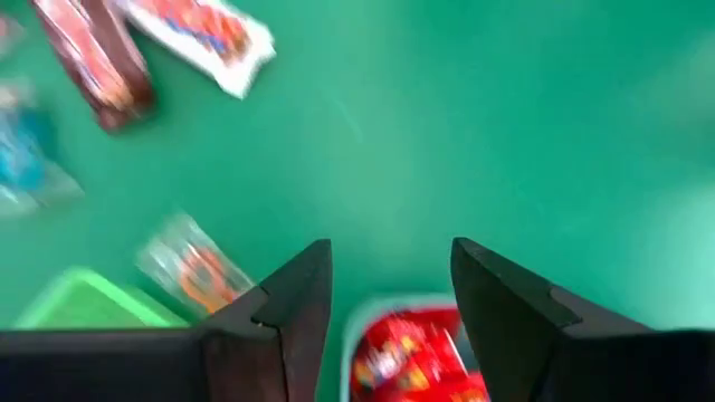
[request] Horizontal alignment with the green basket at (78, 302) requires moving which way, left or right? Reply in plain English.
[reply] Left, as far as I can tell.
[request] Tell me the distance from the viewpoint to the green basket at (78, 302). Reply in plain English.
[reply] I'd estimate 15 cm.
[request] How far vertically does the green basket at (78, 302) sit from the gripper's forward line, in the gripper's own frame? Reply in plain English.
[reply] Should be 4 cm down.
